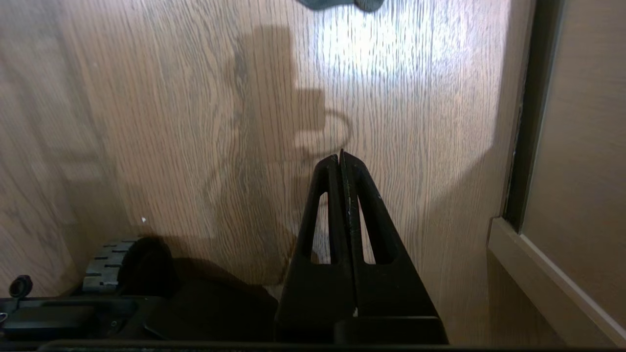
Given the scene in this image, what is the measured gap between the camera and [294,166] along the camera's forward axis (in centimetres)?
49.5

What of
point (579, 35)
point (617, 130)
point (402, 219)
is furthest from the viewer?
point (402, 219)

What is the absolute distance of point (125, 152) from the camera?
0.495 m

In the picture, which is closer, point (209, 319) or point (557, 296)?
point (557, 296)

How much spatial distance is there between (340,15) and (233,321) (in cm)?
47.0

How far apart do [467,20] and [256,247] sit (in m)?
0.472

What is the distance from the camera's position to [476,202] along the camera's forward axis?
0.510 m

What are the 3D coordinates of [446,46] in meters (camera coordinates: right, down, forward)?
(0.187, -0.173, 0.428)

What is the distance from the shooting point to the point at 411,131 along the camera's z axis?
47.1 centimetres

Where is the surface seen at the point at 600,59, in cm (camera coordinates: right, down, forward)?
(28.5, -10.9, 30.0)

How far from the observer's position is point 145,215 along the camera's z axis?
1.753 feet

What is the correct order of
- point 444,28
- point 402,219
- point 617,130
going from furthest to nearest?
point 402,219
point 444,28
point 617,130

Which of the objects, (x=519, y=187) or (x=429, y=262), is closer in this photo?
(x=519, y=187)

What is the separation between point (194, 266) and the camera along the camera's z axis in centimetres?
56.8

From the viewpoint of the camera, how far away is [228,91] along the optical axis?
1.498 feet

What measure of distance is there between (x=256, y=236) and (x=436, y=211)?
1.006 feet

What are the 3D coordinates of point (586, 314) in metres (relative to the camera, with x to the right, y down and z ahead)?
(0.281, 0.145, 0.309)

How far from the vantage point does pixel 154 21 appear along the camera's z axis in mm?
427

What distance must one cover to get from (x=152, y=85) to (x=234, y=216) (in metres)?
0.236

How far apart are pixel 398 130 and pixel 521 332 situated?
50.7 cm

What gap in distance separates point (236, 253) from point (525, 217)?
459mm

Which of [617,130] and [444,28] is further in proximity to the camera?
[444,28]

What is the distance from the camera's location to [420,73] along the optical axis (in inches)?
17.38
